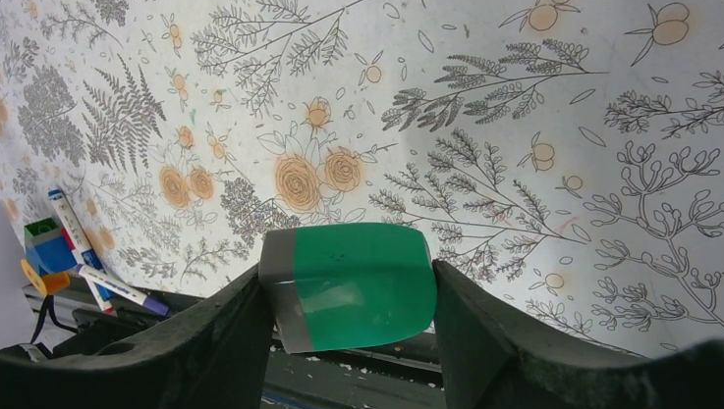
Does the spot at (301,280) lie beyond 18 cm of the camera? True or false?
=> False.
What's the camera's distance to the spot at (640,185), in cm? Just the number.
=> 18.9
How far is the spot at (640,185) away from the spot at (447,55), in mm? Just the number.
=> 107
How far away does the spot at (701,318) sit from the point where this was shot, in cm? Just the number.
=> 19.3
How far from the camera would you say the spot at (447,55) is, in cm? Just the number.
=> 21.4
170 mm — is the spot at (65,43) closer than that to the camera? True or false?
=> False.
